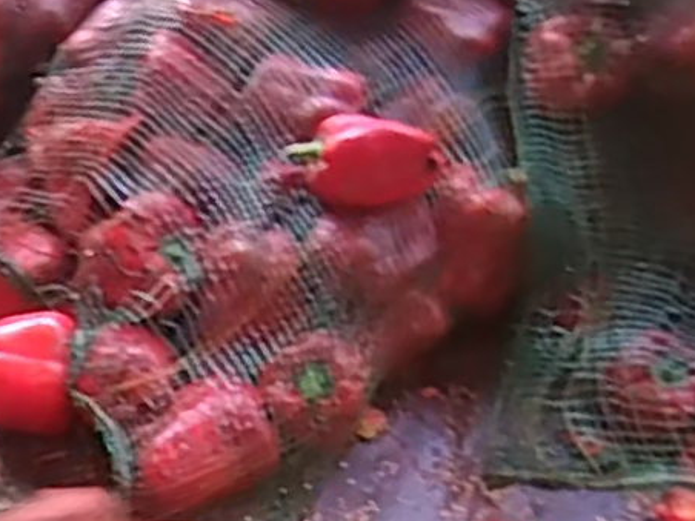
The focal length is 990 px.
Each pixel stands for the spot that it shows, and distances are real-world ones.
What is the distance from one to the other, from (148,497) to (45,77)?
16.49 inches

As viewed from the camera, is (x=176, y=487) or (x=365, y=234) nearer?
(x=176, y=487)

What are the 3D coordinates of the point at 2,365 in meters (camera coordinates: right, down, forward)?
(-0.286, 0.086, 0.788)

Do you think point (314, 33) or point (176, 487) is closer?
point (176, 487)

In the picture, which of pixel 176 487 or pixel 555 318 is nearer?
pixel 176 487

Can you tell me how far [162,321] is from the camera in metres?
0.789

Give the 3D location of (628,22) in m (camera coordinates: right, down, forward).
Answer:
(0.227, -0.198, 0.923)

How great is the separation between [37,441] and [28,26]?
1.319ft

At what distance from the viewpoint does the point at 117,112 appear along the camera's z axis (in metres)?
0.878

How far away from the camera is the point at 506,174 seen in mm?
895

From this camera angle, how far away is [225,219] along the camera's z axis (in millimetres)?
831

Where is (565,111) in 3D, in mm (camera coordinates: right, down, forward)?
(172, -121, 889)

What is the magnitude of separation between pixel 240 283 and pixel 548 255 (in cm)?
26.0

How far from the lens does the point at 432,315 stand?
89.4 cm

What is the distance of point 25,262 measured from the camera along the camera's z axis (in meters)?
0.870

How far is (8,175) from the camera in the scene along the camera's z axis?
90.6 centimetres

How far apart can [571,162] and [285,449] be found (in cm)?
33.5

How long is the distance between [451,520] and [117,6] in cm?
56.5

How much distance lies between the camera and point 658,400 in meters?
0.860

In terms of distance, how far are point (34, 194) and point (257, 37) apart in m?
0.244

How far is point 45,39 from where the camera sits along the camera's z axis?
3.121ft
